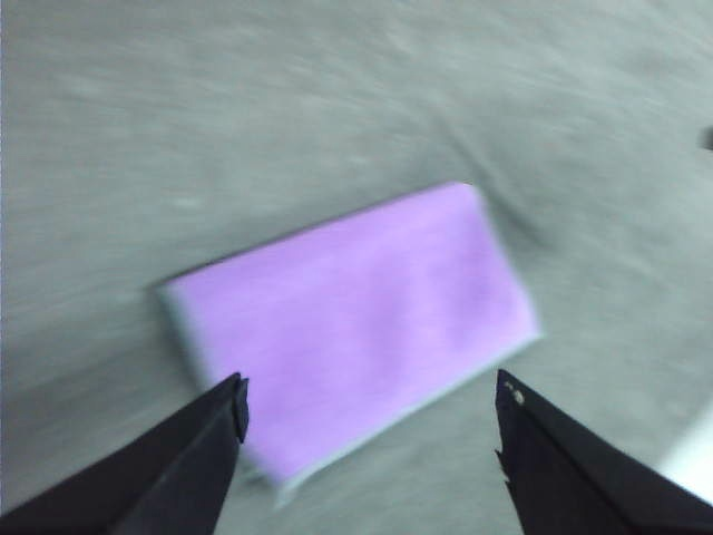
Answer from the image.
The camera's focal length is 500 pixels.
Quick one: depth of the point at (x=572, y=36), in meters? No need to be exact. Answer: 0.55 m
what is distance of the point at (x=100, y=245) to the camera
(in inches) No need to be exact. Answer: 11 in
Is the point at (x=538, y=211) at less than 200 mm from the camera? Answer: No
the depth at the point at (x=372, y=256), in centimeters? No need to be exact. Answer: 32 cm
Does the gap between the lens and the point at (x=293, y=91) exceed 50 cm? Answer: No
